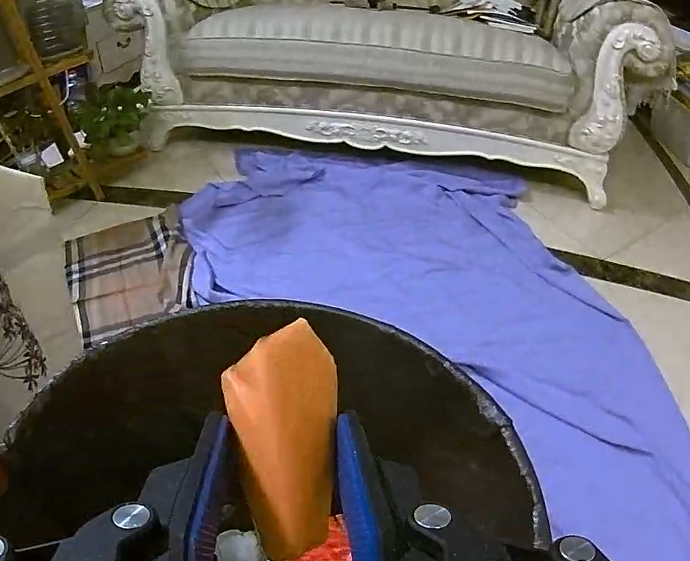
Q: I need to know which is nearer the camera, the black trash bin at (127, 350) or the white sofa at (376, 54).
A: the black trash bin
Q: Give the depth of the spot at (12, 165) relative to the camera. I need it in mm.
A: 1210 mm
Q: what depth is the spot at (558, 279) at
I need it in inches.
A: 45.3 in
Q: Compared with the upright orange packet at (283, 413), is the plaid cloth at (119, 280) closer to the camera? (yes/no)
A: no
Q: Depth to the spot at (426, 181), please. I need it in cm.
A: 145.4 cm
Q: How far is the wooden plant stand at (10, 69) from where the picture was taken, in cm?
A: 105.1 cm
